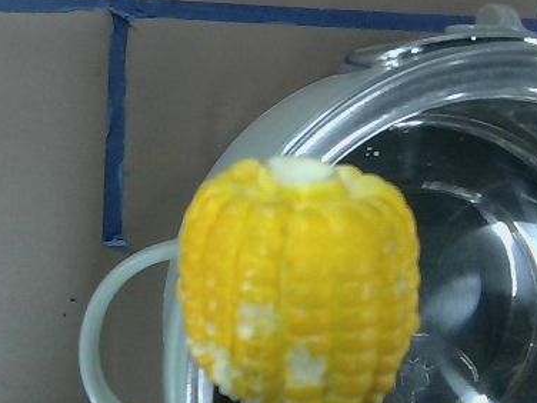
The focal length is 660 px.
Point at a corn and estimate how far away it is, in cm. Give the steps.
Pixel: (299, 286)
Opposite edges: (186, 332), (413, 332)
Size in pixels = 413 − 186 = 227 px
Real size ≈ 4.7 cm
Depth = focal length × real size ÷ size in pixels = 660 × 4.7 ÷ 227 = 13.7 cm
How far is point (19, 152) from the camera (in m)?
0.324
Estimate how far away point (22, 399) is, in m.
0.328
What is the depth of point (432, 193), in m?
0.321
